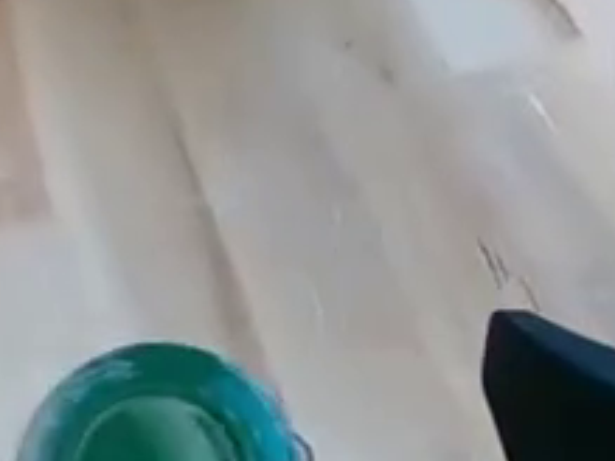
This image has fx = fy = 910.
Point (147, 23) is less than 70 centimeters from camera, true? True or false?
true
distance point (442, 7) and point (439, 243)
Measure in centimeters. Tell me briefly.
The distance separating point (442, 7) and point (439, 243) is roughly 9.0 centimeters.
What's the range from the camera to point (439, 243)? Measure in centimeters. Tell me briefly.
Point (439, 243) lies at roughly 28.2 centimeters from the camera.
